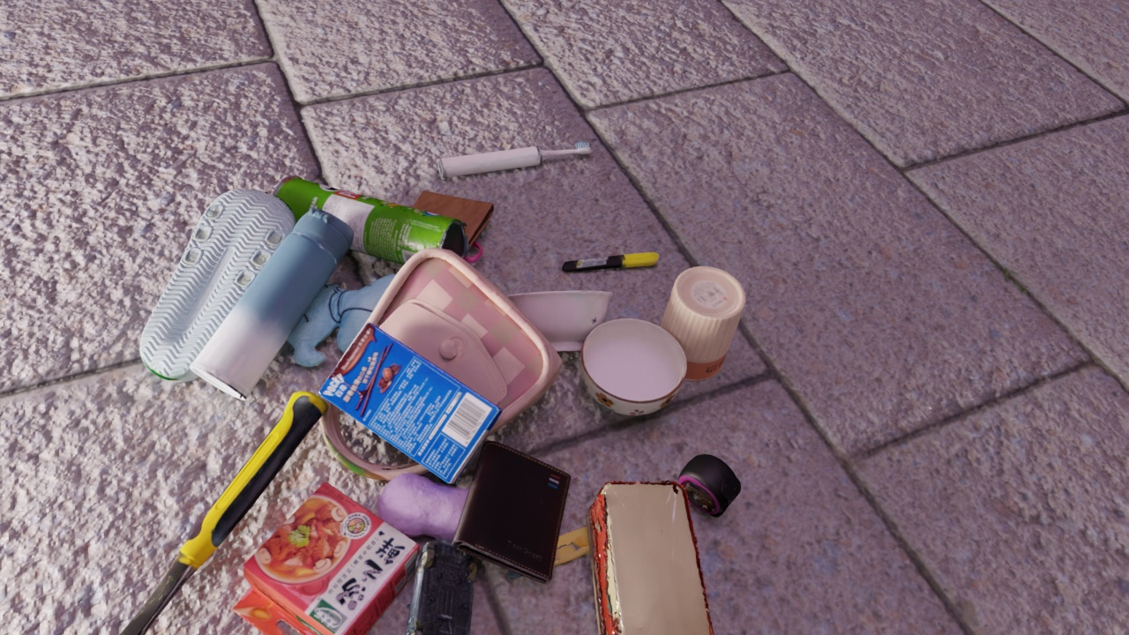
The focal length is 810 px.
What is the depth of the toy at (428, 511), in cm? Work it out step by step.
Edges: (378, 497), (460, 520)
True size across the view ≈ 8.0 cm
Apparent size = √((460 - 378)² + (520 - 497)²) = 85 px
Depth = focal length · true size / apparent size = 810 · 8.0 / 85 = 76.2 cm
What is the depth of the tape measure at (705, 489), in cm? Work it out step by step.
Edges: (686, 464), (732, 502)
True size across the view ≈ 5.9 cm
Apparent size = √((732 - 686)² + (502 - 464)²) = 60 px
Depth = focal length · true size / apparent size = 810 · 5.9 / 60 = 79.7 cm
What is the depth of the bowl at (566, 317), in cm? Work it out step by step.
Edges: (508, 296), (611, 296)
True size across the view ≈ 11.4 cm
Apparent size = 611 - 508 = 103 px
Depth = focal length · true size / apparent size = 810 · 11.4 / 103 = 89.7 cm
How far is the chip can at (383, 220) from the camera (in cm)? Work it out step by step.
Edges: (275, 194), (468, 246)
True size across the view ≈ 23.7 cm
Apparent size = √((468 - 275)² + (246 - 194)²) = 200 px
Depth = focal length · true size / apparent size = 810 · 23.7 / 200 = 96.0 cm
